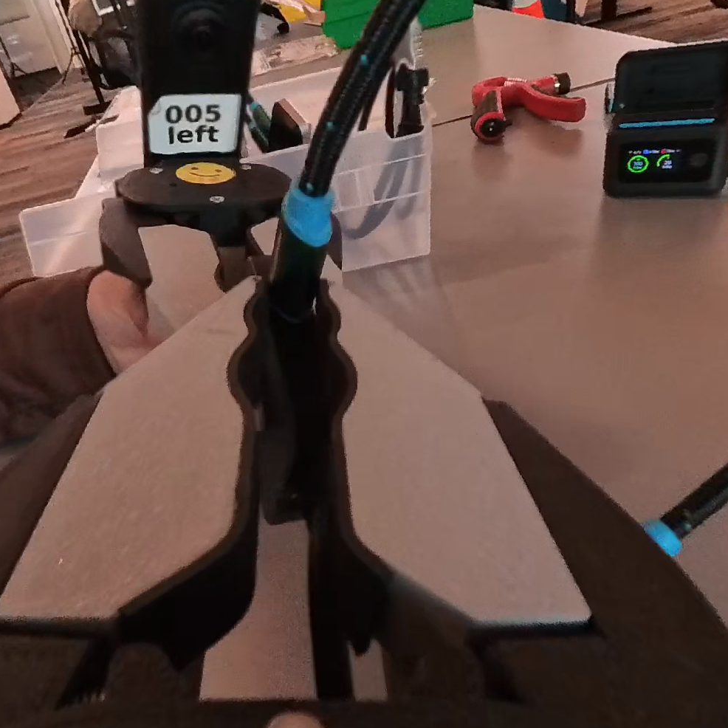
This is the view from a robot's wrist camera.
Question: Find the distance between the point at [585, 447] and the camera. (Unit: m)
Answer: I'd estimate 0.282 m.

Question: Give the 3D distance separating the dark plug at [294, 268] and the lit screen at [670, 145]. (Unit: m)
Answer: About 0.394 m, straight-line.

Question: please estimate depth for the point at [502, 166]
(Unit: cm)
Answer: Its depth is about 55.1 cm.

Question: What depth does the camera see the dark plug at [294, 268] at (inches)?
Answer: Estimated at 5.2 in.

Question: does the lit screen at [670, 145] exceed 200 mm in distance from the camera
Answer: Yep

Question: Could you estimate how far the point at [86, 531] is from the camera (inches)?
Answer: Close to 2.8 in.

